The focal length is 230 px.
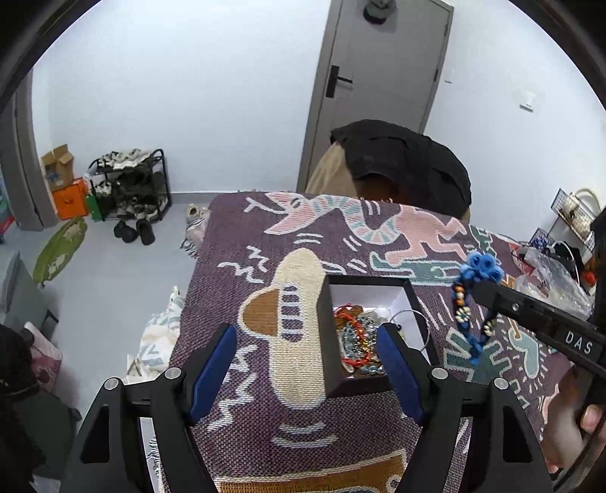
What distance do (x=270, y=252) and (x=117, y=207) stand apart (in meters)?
1.76

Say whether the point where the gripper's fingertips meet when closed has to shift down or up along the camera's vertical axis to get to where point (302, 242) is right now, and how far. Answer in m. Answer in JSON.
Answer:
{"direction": "up", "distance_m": 0.068}

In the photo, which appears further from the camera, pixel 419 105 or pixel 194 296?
pixel 419 105

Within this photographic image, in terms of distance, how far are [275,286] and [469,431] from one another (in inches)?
12.57

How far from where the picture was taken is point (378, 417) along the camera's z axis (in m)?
0.19

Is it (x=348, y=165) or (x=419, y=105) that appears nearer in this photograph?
(x=348, y=165)

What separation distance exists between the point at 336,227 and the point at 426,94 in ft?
5.45

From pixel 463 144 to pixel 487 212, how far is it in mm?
468

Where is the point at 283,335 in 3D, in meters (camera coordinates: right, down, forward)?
(-0.024, 0.079, 0.249)

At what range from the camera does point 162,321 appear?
48.0 centimetres

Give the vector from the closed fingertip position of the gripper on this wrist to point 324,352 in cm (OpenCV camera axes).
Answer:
(2.0, 5.7, 9.8)

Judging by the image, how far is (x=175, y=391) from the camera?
0.207ft

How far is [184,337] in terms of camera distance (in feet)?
0.68

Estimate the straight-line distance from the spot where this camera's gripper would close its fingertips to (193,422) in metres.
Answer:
0.08

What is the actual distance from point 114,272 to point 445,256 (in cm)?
162.1

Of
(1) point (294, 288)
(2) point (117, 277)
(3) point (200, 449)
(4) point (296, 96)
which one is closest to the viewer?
(3) point (200, 449)

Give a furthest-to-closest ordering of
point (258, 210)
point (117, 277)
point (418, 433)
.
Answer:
point (117, 277) > point (258, 210) > point (418, 433)

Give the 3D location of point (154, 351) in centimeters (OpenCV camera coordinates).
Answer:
(-27.8, 16.1, 34.3)

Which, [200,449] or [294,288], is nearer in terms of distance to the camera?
[200,449]

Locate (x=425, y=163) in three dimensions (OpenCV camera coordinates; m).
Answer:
(0.368, -0.306, 0.595)

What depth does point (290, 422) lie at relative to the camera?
0.18 metres

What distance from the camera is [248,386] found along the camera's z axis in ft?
0.66

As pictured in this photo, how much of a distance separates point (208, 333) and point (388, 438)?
8.57 inches

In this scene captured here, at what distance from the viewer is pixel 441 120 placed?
47.69 inches

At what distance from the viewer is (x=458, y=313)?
148 mm

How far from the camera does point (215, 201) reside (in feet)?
1.26

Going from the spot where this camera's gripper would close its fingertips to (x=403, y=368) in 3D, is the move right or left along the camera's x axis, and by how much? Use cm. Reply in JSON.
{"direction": "right", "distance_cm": 3.8}
